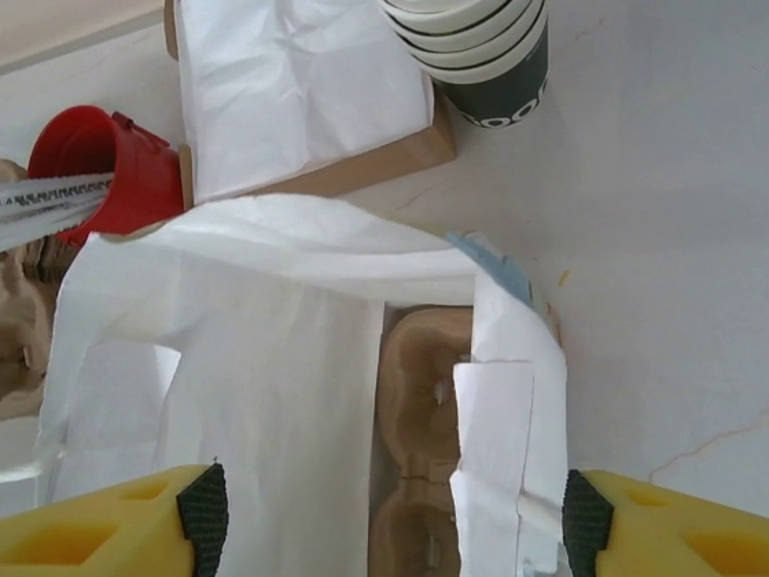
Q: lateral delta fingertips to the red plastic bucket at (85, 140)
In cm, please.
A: For the red plastic bucket at (85, 140): 24.4 centimetres left.
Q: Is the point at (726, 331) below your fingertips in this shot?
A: No.
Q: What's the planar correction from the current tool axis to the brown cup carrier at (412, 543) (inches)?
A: In the tool frame, pointing the fingers straight at the brown cup carrier at (412, 543) calls for a shift of 0.5 inches right and 8.7 inches down.
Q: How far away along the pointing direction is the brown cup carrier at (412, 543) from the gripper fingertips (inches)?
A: The brown cup carrier at (412, 543): 6.6 inches.
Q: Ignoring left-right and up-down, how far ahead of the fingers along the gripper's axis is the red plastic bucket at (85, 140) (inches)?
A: That'd be 14.3 inches.
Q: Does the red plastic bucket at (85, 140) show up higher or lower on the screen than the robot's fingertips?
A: In the frame, the red plastic bucket at (85, 140) appears higher than the robot's fingertips.
